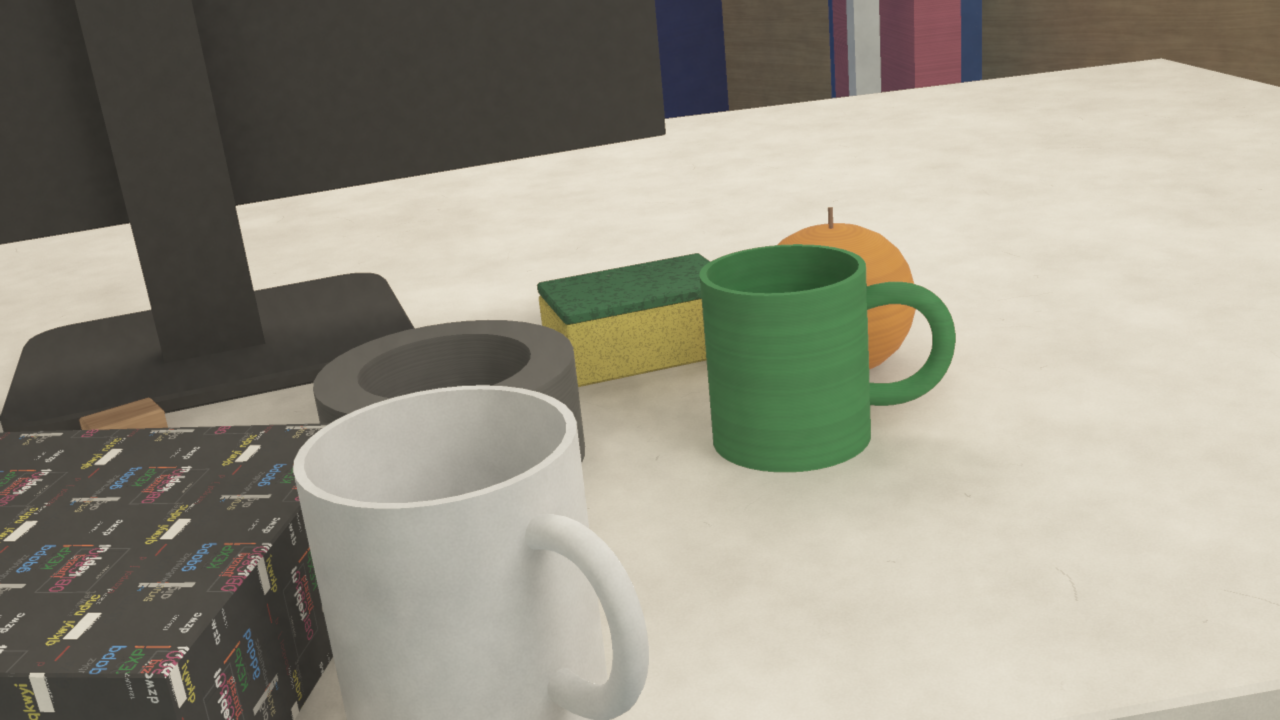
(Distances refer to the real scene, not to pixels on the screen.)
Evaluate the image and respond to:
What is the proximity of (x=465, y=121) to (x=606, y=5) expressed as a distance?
10.9 centimetres

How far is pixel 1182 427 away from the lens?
1.761 ft

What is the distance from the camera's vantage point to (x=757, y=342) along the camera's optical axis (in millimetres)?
514

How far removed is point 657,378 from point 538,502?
29.7 cm

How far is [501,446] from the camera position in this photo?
414 mm

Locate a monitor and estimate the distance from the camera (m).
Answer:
(268, 128), 0.709 m

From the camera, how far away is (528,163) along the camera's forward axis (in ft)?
3.78

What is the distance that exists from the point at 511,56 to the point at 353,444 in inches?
15.73

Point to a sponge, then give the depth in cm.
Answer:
(629, 317), 63.6 cm

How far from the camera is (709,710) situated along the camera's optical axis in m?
0.39

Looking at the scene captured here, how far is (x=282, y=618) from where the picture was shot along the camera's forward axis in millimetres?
397

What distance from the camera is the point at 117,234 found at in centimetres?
104.4

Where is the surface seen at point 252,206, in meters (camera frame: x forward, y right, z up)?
(1.094, -0.335, 0.133)

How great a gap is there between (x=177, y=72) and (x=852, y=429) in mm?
397

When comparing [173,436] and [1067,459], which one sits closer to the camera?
[173,436]

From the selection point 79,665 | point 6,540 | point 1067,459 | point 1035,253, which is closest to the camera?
point 79,665

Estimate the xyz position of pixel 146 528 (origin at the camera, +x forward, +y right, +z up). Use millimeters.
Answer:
(408, -159, -54)

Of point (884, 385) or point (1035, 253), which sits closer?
point (884, 385)

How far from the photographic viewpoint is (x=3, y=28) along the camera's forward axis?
65.0cm
